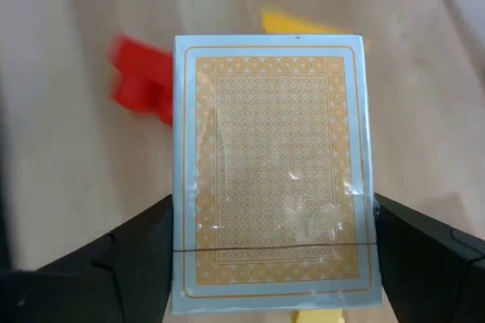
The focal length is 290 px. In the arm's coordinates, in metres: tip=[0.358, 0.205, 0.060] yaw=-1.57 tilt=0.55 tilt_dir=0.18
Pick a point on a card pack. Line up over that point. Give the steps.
Card pack: pixel (269, 161)
Going straight down, the gripper lands at: (278, 209)
Offset right in the picture ~ -0.002 m
Offset up in the picture ~ 0.014 m
Picture right, in the arm's axes = (cos(yaw), sin(yaw)) = (cos(-1.57), sin(-1.57)) = (0.001, -1.000)
Picture up, in the arm's axes = (-sin(yaw), cos(yaw)) = (1.000, 0.001)
Move = offset right * picture right + offset up * picture up = -0.002 * (0.001, -1.000) + 0.014 * (1.000, 0.001) = (0.014, 0.002) m
Target = tip + move = (0.358, 0.205) + (0.014, 0.002) = (0.372, 0.207) m
Length of the move = sqrt(0.014**2 + 0.002**2) = 0.014 m
Already lined up (within 0.02 m)? 0.014 < 0.02, so yes
